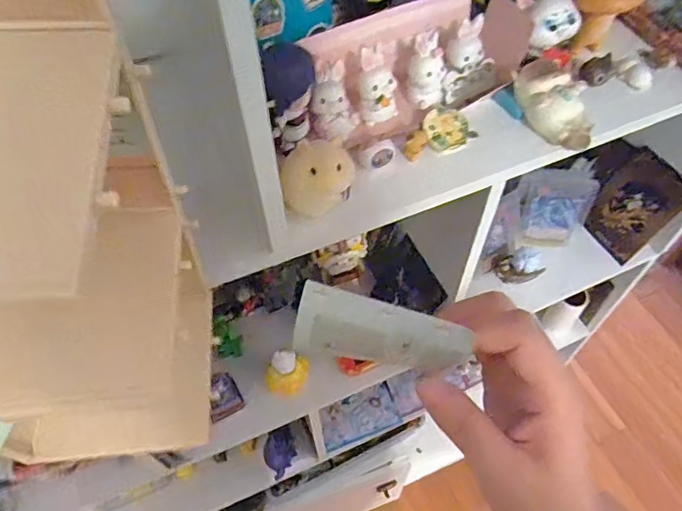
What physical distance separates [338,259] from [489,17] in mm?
301

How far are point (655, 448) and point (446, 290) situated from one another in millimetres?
1466

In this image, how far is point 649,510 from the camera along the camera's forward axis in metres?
1.43

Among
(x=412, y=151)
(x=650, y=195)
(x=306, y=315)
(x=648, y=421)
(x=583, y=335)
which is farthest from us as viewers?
(x=648, y=421)

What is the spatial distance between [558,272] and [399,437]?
1.604ft

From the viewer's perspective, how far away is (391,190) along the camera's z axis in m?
0.36

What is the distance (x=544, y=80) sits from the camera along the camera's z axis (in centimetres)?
36.1

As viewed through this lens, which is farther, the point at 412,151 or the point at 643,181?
the point at 643,181

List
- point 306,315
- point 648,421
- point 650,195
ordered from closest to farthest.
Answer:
point 306,315 < point 650,195 < point 648,421

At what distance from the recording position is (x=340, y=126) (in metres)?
0.37

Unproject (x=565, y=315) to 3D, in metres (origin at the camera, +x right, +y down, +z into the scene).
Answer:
(0.402, 0.107, 0.909)

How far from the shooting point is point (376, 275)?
61.9cm

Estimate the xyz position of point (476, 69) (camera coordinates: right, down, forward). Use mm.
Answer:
(105, -144, 391)

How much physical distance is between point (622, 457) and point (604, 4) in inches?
61.45

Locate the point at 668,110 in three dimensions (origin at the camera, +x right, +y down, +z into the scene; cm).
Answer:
(24.8, -11.0, 38.5)

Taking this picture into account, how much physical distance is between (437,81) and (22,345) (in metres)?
0.32

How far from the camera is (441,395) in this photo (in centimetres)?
22.5

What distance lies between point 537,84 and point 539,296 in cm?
44.7

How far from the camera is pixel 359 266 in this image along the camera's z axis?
0.64 meters

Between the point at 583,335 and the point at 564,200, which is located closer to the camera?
the point at 564,200

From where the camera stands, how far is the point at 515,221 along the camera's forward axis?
0.65 m

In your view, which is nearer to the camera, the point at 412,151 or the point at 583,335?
the point at 412,151

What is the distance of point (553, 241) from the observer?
678 millimetres
